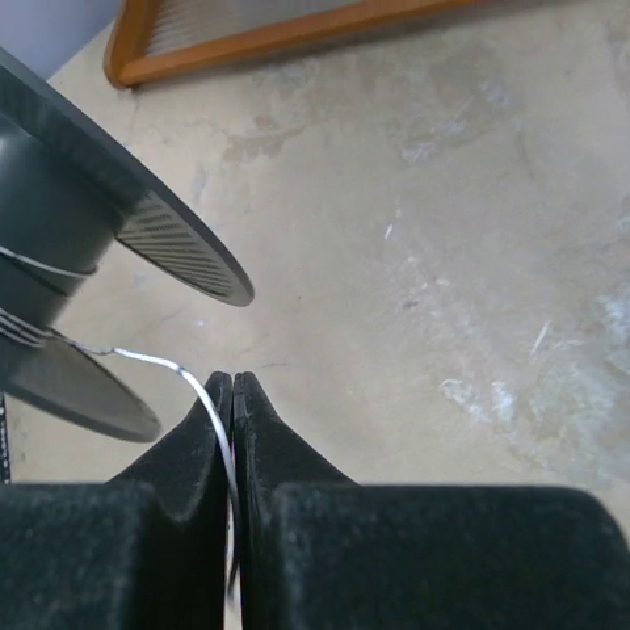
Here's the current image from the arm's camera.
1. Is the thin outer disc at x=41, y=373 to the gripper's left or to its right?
left
